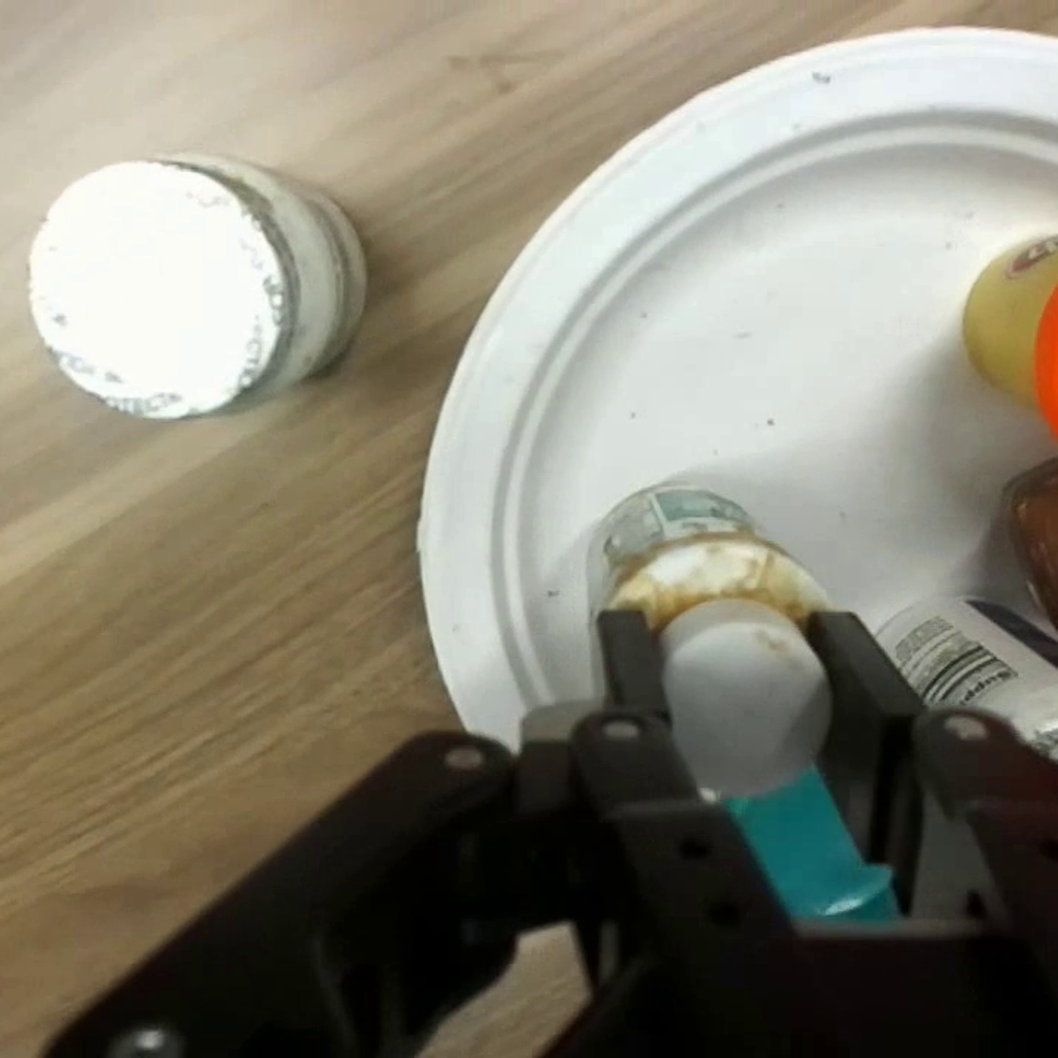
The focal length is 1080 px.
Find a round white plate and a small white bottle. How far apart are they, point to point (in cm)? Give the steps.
Round white plate: pixel (717, 343), depth ≈ 24.9 cm
Small white bottle: pixel (979, 663), depth ≈ 22.8 cm
Offset across the image ≈ 8.8 cm
Depth offset = 24.9 − 22.8 = 2.1 cm
Total distance = √(offset across the image² + depth offset²) = √(8.8² + 2.1²) = 9.0 cm
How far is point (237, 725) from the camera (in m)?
0.275
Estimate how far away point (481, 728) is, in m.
0.255
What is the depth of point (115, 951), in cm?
29.2
